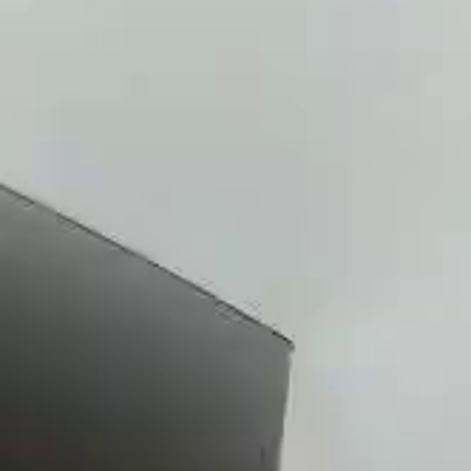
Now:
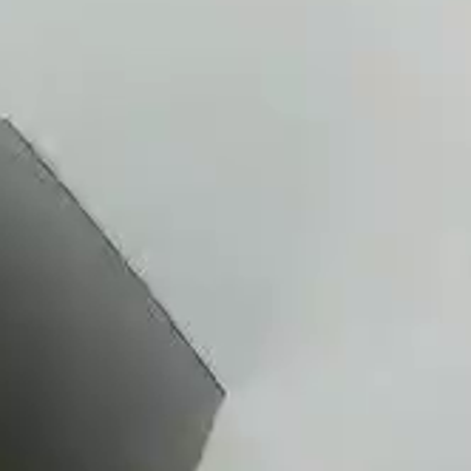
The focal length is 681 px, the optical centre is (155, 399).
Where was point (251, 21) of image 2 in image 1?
[217, 46]
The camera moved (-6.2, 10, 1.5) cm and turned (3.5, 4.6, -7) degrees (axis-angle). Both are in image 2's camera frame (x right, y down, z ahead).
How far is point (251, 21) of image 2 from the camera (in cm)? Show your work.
In image 1: (217, 46)
Lens distortion: small
Without the rotation = (217, 46) rotated by (-3.5, -4.6, 7) degrees = (200, 106)
Shift in y = 106 − 21 = 85 px
Pixels from centre = 106 − 399 = -293 px
Depth = (focal length × move down − pixels from centre × move ahead) / shift = (681 × 10 − (-293) × 1.5) / 85 = (6810 − (-439.5)) / 85 = 7249.5 / 85 = 85.3 cm
